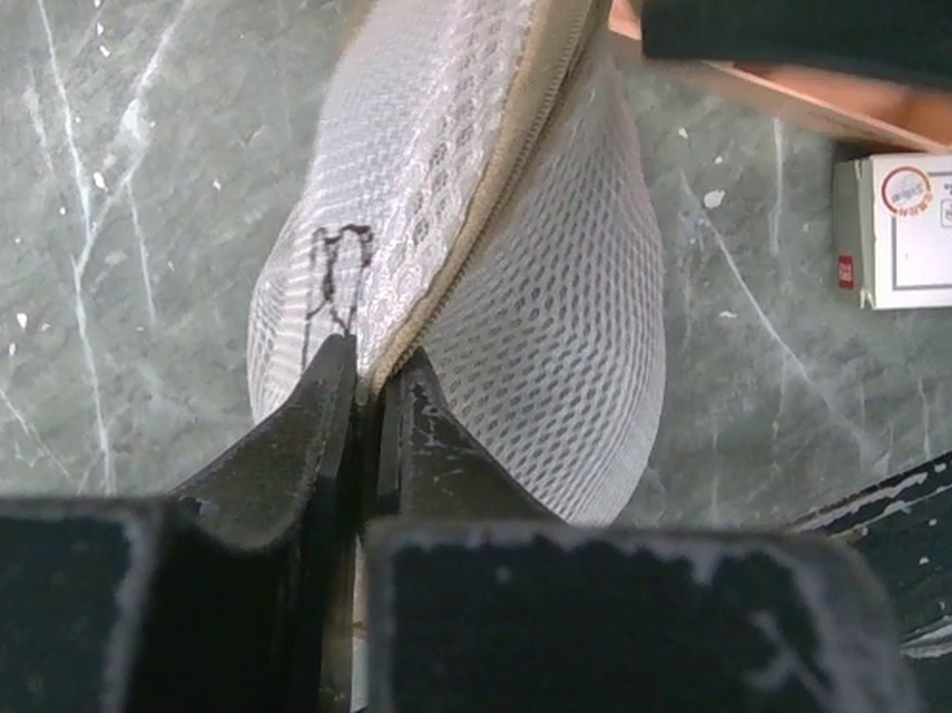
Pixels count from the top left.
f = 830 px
The tan zipper lies ahead of the gripper tips, along the gripper axis, by 38 mm.
Distance from the fingertips to the bag at (x=467, y=249): 29 mm.
The arm's lateral step to align the jaws with the tan zipper is 33 mm to the right.
